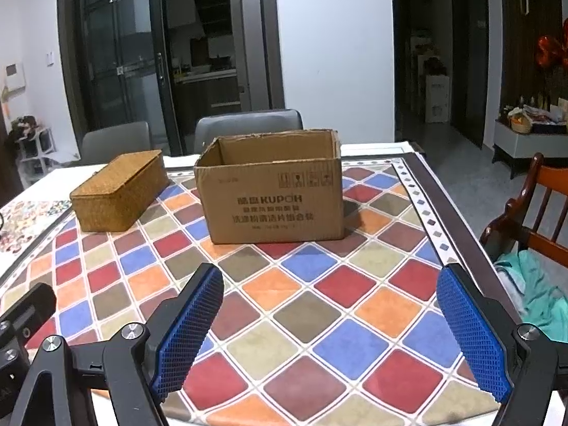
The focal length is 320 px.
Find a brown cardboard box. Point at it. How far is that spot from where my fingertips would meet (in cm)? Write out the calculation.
Where the fingertips would meet: pixel (332, 264), depth ≈ 12.9 cm
Brown cardboard box: pixel (275, 186), depth ≈ 47.3 cm
Ahead = object depth - fingertip depth = 47.3 - 12.9 = 34.4 cm
Right of the fingertips ≈ -8.3 cm
Down from the fingertips ≈ -2.3 cm
Straight-line distance = √(ahead² + right² + down²) = √(34.4² + (-8.3)² + (-2.3)²) = 35.5 cm
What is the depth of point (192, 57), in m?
3.662
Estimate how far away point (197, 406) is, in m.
0.248
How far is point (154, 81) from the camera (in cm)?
169.1
